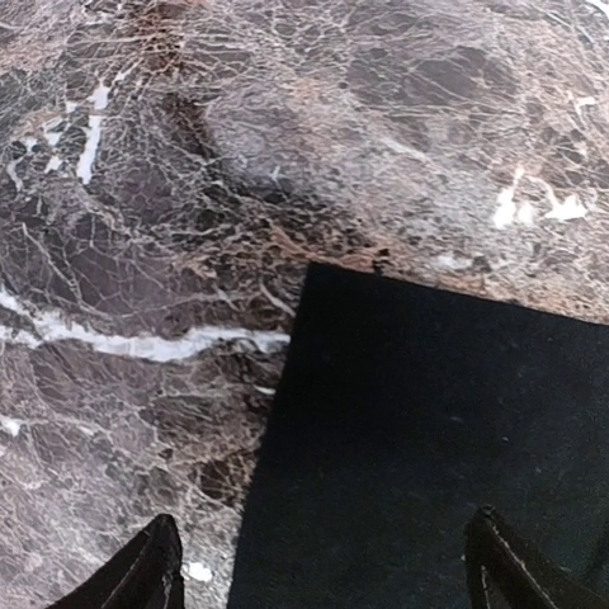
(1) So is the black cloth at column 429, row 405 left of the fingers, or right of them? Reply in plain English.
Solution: Looks like right.
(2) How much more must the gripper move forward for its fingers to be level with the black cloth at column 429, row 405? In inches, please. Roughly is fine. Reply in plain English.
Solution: 2 inches from the fingertips.
